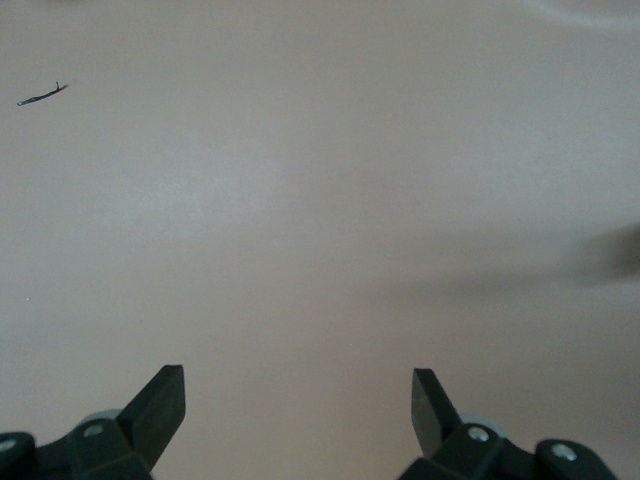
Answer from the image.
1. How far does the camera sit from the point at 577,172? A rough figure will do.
roughly 62 cm
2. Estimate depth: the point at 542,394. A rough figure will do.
roughly 65 cm
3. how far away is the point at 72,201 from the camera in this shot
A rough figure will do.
roughly 64 cm
